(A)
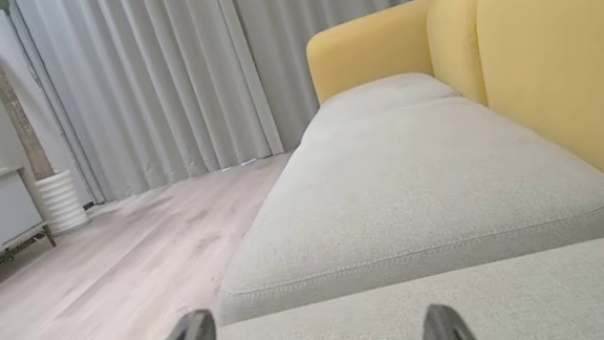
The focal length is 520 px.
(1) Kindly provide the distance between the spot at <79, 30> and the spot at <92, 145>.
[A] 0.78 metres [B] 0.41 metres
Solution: A
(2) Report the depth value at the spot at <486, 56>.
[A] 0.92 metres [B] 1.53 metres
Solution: B
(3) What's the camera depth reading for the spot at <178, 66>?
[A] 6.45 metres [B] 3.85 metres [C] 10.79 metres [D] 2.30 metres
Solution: B
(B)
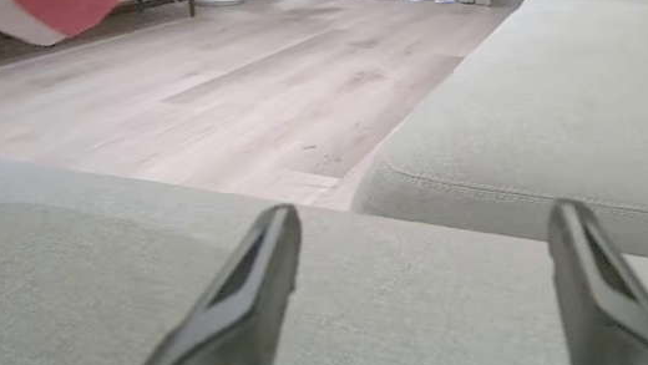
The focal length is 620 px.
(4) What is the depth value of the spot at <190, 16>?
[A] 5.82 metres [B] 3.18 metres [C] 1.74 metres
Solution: B
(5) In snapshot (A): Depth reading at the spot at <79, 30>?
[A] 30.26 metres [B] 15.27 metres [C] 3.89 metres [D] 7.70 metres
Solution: C
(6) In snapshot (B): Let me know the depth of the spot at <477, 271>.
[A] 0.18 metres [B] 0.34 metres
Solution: B
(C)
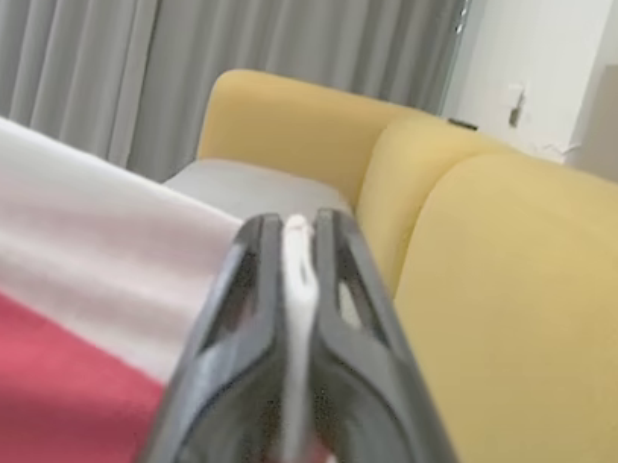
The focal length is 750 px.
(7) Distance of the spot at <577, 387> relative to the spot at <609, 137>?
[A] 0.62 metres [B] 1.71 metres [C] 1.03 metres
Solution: C
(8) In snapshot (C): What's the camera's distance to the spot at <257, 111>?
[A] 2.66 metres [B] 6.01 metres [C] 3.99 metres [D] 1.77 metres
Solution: A
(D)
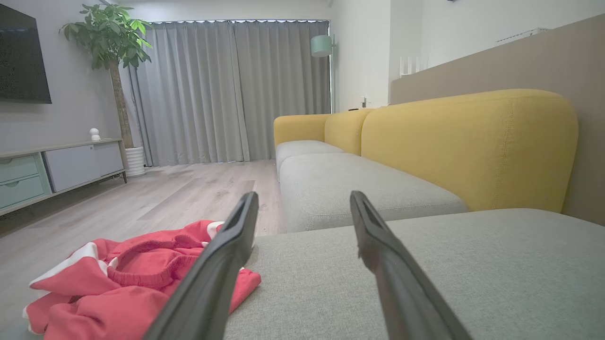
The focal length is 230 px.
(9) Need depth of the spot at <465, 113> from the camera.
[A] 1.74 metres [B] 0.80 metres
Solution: B
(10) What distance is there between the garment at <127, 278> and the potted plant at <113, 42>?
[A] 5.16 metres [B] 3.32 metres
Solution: B
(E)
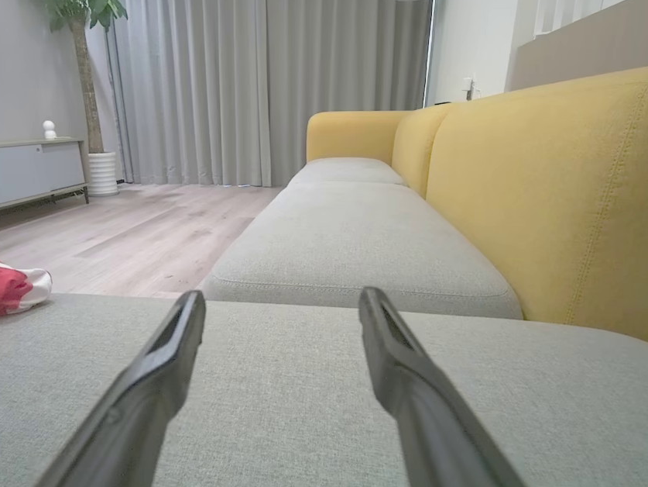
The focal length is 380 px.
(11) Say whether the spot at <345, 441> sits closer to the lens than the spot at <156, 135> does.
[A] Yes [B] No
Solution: A
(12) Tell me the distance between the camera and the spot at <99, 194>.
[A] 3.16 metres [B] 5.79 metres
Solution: A
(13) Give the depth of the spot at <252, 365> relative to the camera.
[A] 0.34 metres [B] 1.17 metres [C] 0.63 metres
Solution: A
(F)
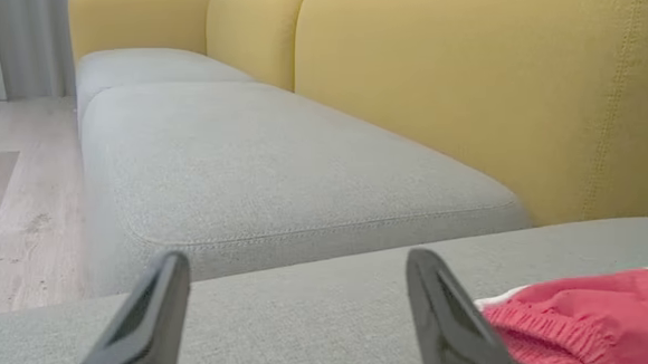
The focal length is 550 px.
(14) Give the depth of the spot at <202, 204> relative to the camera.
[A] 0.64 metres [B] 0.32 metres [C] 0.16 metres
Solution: A
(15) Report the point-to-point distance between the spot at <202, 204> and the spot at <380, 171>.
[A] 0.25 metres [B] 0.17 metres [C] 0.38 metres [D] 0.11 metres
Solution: A
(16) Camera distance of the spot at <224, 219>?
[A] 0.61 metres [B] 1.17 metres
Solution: A
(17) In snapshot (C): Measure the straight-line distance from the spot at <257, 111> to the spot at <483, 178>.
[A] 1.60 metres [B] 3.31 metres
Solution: A
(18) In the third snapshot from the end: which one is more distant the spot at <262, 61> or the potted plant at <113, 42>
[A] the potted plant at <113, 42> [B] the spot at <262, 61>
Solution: B
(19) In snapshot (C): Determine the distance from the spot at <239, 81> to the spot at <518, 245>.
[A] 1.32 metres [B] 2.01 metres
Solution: B
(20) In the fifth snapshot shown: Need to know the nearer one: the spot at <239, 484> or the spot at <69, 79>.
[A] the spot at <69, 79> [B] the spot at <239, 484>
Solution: B
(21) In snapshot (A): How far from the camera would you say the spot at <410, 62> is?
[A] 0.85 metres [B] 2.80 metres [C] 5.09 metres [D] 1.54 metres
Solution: B
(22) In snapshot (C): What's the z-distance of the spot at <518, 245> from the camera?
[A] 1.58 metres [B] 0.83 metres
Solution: B
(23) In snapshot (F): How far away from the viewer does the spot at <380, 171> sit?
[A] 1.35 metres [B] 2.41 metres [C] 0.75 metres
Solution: C
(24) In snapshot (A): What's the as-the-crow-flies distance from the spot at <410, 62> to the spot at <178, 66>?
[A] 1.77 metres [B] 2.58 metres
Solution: A
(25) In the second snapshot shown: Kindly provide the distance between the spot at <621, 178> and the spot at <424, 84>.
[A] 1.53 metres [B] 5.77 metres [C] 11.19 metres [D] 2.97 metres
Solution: A
